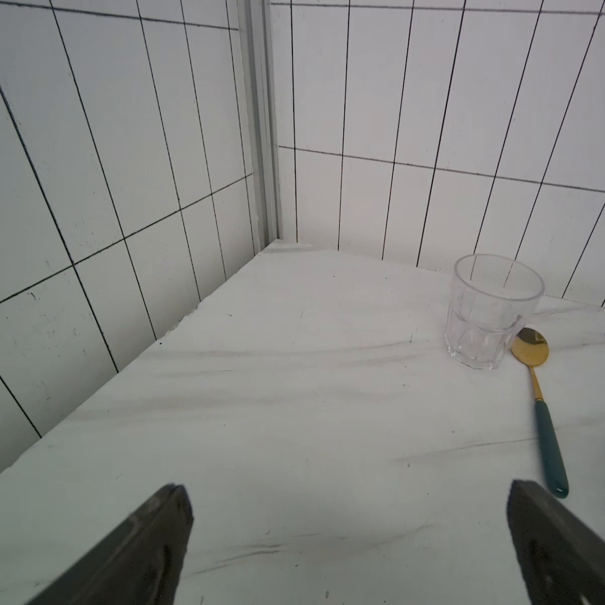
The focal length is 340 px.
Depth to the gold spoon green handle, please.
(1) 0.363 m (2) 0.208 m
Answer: 1
